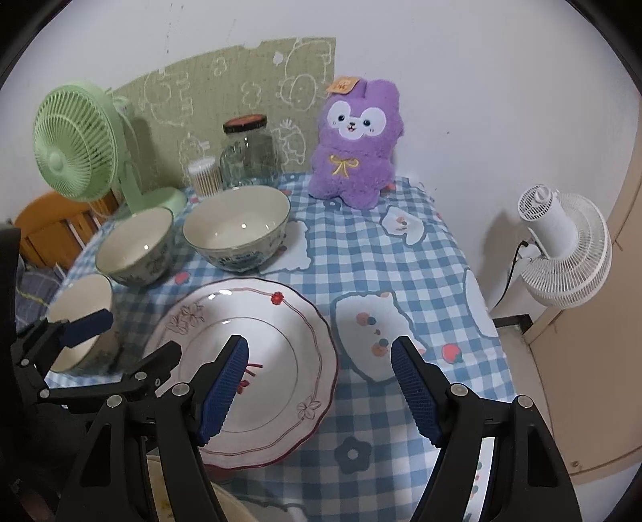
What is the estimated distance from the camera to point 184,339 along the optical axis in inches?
8.41

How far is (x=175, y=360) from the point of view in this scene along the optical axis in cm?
13.9

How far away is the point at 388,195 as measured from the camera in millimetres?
409

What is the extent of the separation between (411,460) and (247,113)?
538mm

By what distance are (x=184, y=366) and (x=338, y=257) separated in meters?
0.215

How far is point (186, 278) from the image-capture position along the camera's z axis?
0.289 meters

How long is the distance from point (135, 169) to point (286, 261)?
1.147 ft

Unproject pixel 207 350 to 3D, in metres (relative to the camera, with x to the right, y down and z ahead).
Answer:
(-0.109, 0.073, 0.216)

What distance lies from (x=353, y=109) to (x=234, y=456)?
1.412ft

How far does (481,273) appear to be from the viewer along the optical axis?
0.688m

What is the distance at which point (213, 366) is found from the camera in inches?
3.41

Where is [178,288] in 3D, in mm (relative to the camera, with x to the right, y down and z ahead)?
(-178, 16, 278)

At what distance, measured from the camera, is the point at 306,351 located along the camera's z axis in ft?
0.667

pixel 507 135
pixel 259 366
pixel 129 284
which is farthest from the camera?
pixel 507 135

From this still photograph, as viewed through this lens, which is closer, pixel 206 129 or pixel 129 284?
pixel 129 284

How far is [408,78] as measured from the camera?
313 millimetres

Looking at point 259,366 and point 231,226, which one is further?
point 231,226
